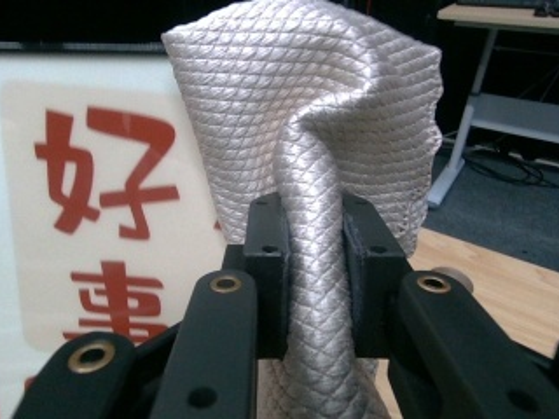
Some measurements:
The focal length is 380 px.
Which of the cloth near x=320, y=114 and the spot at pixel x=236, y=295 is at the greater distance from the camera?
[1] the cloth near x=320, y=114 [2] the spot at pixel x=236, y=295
1
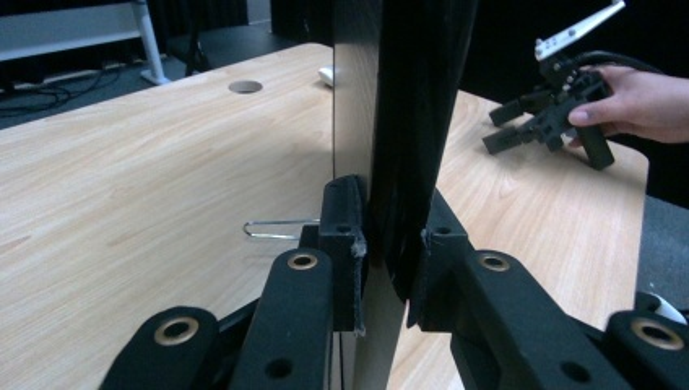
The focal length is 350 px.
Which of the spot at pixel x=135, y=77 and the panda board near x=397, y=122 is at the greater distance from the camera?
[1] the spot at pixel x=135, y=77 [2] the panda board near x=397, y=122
1
